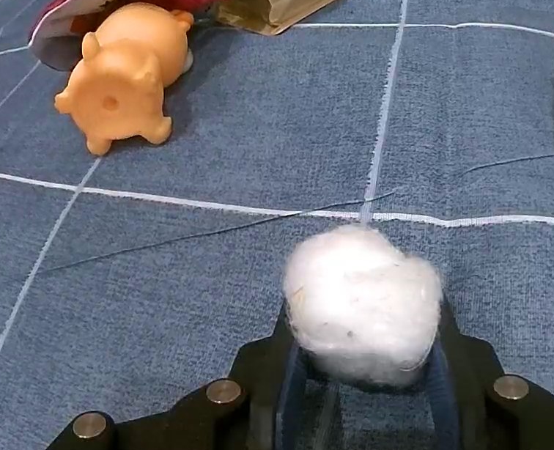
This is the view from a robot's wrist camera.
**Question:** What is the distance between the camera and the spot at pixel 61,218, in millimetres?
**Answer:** 179 millimetres

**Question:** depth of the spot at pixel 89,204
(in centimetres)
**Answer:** 18.0 centimetres

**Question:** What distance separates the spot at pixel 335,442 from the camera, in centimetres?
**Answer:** 10.6 centimetres

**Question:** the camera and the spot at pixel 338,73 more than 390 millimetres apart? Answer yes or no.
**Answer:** no

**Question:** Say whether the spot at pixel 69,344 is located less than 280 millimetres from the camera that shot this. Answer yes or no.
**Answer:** yes

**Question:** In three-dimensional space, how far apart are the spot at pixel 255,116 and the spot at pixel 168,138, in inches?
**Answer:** 1.6 inches

